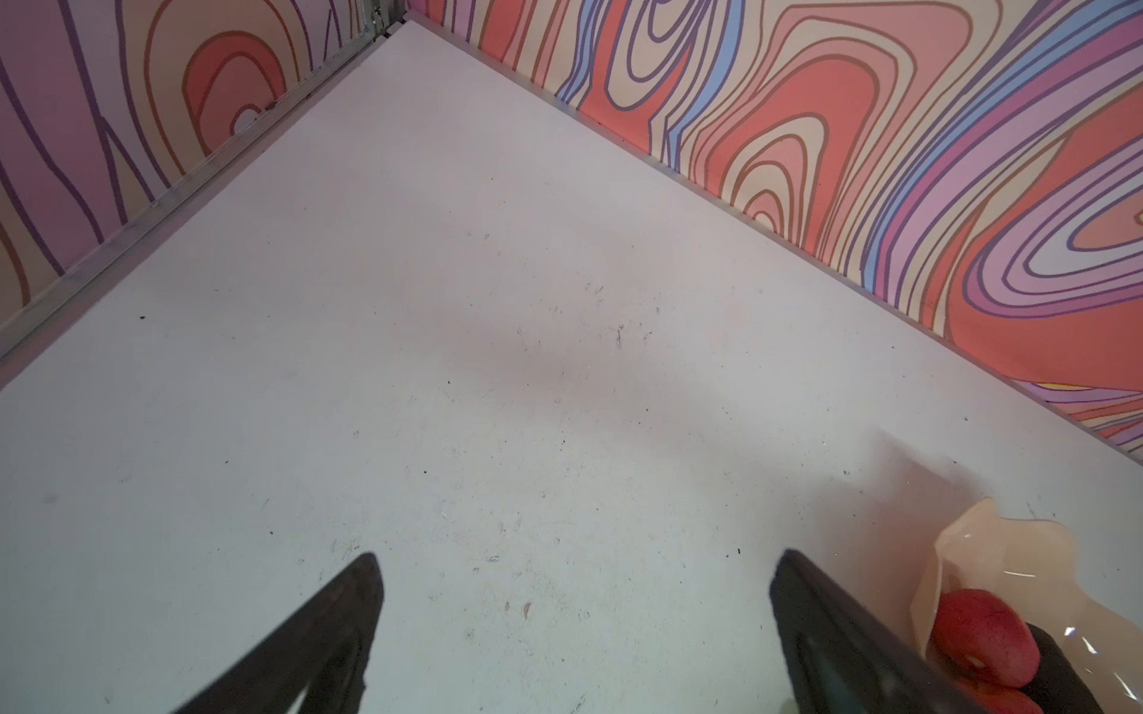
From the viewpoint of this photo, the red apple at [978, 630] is 29.6 centimetres away.
